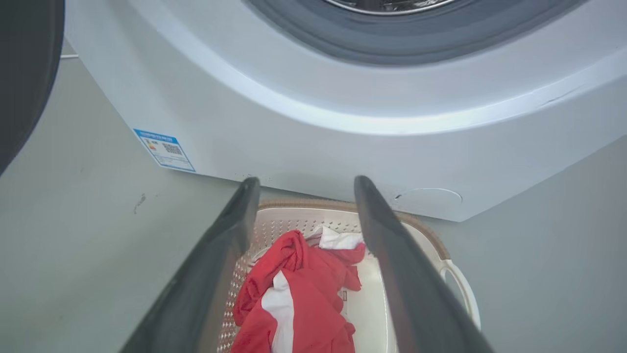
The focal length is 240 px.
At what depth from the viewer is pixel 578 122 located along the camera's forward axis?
237 millimetres

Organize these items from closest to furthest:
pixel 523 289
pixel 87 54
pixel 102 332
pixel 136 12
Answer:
pixel 136 12, pixel 87 54, pixel 102 332, pixel 523 289

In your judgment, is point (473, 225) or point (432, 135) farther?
point (473, 225)

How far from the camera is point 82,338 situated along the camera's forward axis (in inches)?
13.44

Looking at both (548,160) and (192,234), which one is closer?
(548,160)

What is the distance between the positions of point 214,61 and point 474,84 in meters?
0.275

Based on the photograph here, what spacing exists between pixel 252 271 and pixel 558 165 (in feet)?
1.379

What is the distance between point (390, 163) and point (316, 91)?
0.147m

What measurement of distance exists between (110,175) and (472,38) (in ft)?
2.058

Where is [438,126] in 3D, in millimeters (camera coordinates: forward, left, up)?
(279, -147, 51)

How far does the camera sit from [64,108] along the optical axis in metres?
0.552

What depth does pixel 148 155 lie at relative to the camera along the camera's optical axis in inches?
20.10

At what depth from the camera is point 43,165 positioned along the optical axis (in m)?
0.475

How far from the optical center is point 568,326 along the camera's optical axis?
418mm

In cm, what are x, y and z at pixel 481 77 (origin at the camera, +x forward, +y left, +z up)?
(23.7, -17.0, 9.3)

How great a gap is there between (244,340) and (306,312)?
9.2 centimetres

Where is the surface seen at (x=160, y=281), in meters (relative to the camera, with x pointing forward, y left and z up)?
(0.394, 0.251, -0.184)

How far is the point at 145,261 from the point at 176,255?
5.2cm

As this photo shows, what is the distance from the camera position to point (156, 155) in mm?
436

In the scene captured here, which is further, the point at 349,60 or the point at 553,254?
the point at 553,254

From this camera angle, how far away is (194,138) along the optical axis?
369mm

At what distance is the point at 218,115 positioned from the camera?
0.313 metres

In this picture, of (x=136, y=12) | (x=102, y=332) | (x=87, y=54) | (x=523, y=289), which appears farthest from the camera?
(x=523, y=289)
